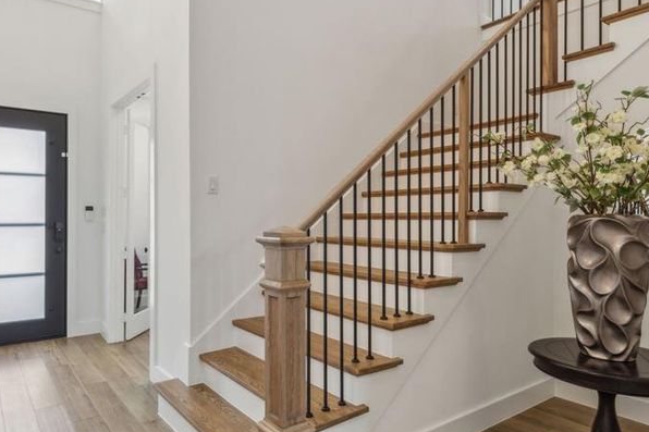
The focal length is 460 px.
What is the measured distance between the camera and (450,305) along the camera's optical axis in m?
2.51

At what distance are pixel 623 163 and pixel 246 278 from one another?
2041 mm

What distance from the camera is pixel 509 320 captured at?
115 inches

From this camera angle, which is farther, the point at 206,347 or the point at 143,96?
the point at 143,96

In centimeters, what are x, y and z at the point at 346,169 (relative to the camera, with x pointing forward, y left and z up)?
(351, -15, 36)

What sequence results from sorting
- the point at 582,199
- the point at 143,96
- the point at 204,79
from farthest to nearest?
the point at 143,96, the point at 204,79, the point at 582,199

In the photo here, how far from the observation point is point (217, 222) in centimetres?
276

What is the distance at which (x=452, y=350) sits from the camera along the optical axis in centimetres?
254

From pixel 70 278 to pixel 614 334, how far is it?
422 cm

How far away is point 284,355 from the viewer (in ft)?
5.64

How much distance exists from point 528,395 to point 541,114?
6.11 feet

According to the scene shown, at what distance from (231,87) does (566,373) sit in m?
2.29

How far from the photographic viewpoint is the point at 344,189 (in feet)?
7.04

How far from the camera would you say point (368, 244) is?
271 cm

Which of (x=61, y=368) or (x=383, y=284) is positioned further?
(x=61, y=368)

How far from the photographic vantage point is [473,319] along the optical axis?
105 inches

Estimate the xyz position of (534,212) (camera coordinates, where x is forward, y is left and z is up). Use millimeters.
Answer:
(3100, -1311, 22)

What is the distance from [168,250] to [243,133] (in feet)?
2.99

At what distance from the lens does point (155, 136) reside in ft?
9.93

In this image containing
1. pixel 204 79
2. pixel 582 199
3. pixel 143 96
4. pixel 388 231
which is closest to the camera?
pixel 582 199

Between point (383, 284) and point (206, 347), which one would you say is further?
point (206, 347)

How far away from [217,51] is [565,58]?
7.68 feet

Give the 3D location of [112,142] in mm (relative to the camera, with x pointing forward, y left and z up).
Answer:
(4058, 1997, 696)
